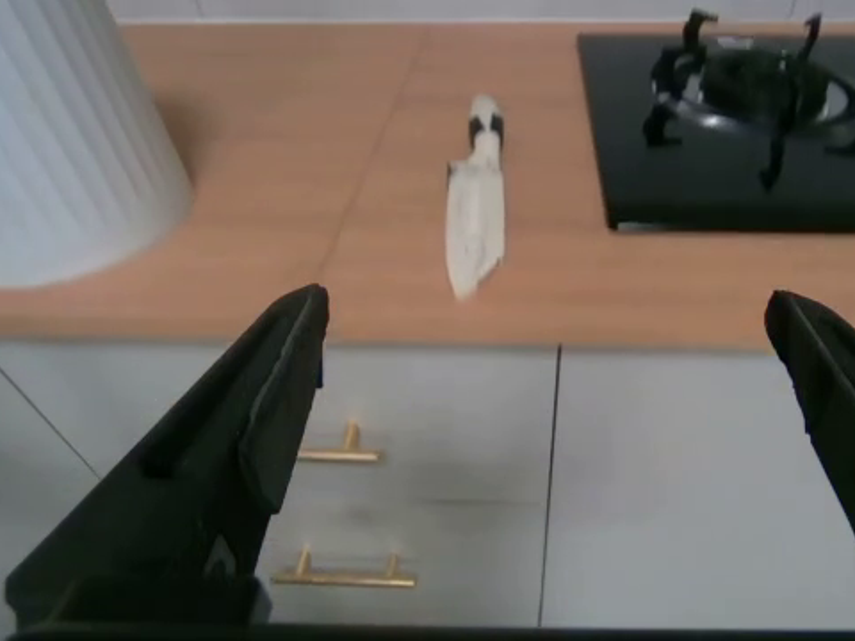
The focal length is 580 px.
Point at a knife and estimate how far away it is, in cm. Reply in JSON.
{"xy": [476, 203], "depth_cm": 37.3}
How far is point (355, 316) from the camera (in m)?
0.344
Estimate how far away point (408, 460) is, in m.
0.508
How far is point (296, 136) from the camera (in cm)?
47.0
